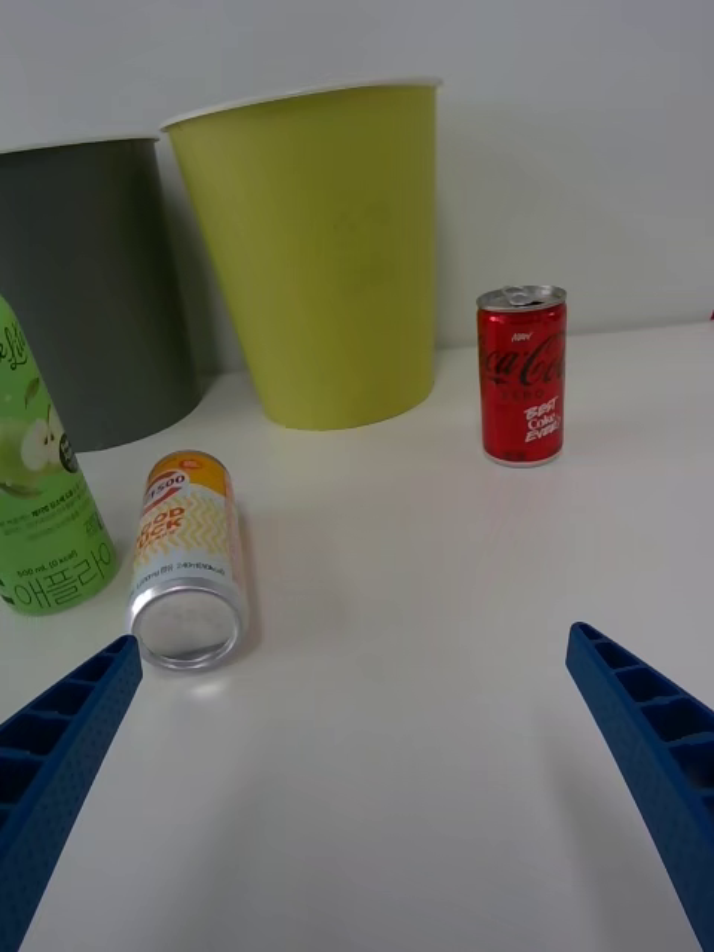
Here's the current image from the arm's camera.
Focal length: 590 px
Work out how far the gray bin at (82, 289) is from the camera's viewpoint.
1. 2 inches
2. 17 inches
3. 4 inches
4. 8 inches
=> 2
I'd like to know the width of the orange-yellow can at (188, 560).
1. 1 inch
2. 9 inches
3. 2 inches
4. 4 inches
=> 3
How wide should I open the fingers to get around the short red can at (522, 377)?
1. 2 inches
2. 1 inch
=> 1
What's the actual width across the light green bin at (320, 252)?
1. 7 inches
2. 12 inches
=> 1
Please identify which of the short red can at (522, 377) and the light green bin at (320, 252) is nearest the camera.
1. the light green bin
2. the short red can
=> 2
